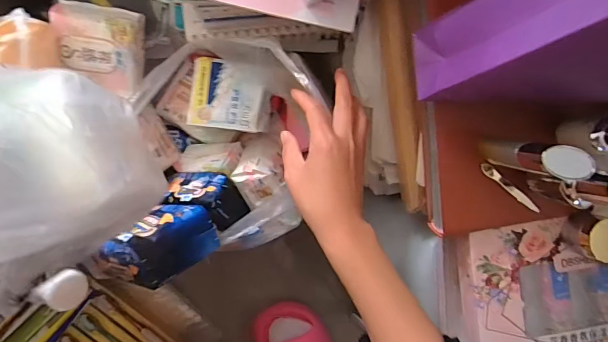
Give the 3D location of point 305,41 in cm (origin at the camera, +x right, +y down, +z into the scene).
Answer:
(0.2, -16.7, 52.6)

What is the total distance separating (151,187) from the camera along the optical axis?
31.5cm

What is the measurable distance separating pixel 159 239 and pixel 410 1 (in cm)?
34.2

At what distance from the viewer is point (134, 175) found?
0.970 ft

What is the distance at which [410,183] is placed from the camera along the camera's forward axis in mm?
431

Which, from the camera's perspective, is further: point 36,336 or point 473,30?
point 36,336

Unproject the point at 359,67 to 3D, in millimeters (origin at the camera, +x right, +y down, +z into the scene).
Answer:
(61, -115, 458)

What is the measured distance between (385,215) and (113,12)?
422 millimetres

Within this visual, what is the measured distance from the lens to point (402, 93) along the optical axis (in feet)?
1.361

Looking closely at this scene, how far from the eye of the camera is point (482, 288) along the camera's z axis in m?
0.400

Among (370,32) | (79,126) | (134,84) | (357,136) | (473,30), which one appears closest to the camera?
(79,126)

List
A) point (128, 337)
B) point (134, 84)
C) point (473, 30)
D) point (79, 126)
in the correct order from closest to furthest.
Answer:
1. point (79, 126)
2. point (473, 30)
3. point (134, 84)
4. point (128, 337)

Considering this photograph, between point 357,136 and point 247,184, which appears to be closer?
point 357,136

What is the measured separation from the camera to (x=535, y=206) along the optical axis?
0.389 metres

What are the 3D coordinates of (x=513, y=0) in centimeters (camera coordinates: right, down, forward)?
(13.0, -10.7, 25.8)

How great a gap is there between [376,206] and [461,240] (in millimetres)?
154

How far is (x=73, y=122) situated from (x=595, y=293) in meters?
0.490

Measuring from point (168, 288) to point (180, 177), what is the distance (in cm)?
17.9

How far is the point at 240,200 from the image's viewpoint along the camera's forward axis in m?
0.521

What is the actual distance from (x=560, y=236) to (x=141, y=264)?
411 millimetres

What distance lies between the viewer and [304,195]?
37.8 centimetres

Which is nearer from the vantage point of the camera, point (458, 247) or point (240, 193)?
point (458, 247)

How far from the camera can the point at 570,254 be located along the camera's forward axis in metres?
0.412
